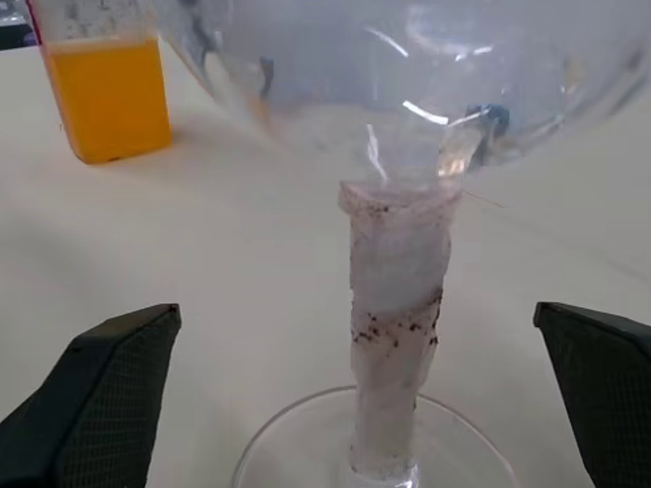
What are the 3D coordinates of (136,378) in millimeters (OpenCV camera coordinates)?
(-28, 20, 76)

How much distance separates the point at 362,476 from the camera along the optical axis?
12.6 cm

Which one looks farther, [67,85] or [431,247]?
[67,85]

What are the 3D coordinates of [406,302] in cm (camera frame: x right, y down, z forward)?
(1.3, 1.0, 8.3)

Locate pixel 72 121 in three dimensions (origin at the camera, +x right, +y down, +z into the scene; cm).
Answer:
(-14.5, -7.0, 29.3)

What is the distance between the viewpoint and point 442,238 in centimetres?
8.0

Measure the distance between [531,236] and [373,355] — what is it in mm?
169

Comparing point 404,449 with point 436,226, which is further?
point 404,449

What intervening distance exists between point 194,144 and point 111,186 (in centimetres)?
7.0

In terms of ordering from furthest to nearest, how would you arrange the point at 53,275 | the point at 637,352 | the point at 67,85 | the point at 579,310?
the point at 67,85 > the point at 53,275 > the point at 579,310 > the point at 637,352

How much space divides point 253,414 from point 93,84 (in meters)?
0.226

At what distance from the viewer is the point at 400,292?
3.22 inches

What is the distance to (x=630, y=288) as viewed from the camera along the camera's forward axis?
7.87 inches

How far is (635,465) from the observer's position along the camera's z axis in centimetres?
7.1

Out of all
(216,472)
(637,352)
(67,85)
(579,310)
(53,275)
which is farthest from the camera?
(67,85)

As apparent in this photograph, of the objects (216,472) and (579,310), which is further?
(216,472)

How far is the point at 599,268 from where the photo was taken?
0.696 ft

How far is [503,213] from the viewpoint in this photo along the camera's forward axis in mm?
253

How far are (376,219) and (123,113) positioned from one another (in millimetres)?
273

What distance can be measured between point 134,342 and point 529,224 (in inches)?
8.26

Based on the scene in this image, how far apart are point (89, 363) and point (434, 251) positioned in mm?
52

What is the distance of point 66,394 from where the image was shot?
0.063 m

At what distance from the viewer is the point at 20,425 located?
0.058m
